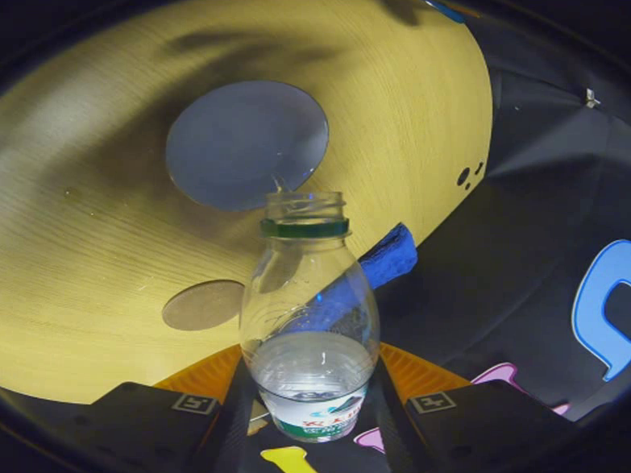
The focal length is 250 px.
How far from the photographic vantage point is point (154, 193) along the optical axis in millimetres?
148

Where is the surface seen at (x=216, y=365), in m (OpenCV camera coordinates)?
(-0.051, 0.072, 0.099)

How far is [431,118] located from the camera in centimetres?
29.1

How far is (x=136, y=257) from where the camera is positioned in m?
0.16

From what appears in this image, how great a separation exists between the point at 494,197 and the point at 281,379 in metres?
0.63

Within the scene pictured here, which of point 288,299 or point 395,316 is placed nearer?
point 288,299

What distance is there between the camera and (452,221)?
0.52 m

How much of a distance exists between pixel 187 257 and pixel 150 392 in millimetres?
156

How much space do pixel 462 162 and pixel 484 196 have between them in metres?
0.18

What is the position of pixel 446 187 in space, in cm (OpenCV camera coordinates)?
(24.2, -11.1, 39.7)

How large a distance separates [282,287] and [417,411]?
0.249 feet

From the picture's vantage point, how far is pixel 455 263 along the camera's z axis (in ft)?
1.49

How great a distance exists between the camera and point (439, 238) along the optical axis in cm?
51.0

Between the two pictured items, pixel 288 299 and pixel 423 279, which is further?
pixel 423 279

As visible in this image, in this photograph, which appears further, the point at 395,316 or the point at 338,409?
the point at 395,316

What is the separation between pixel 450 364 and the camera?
330mm

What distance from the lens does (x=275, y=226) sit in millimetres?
94
